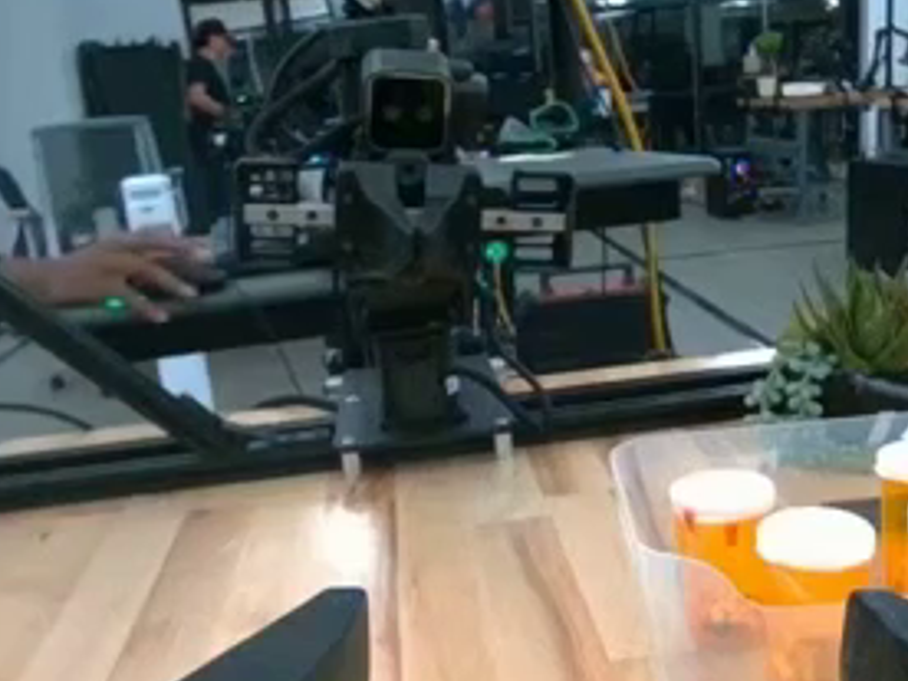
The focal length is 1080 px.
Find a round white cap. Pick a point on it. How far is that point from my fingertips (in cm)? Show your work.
Where the fingertips would meet: at (629, 632), depth ≈ 10.9 cm
Round white cap: at (728, 495), depth ≈ 46.4 cm
Ahead = object depth - fingertip depth = 46.4 - 10.9 = 35.5 cm
Right of the fingertips ≈ 7.7 cm
Down from the fingertips ≈ 0.1 cm
Straight-line distance = √(ahead² + right² + down²) = √(35.5² + 7.7² + 0.1²) = 36.3 cm
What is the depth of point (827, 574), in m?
0.40
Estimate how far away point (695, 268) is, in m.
4.61
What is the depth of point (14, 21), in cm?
425.9
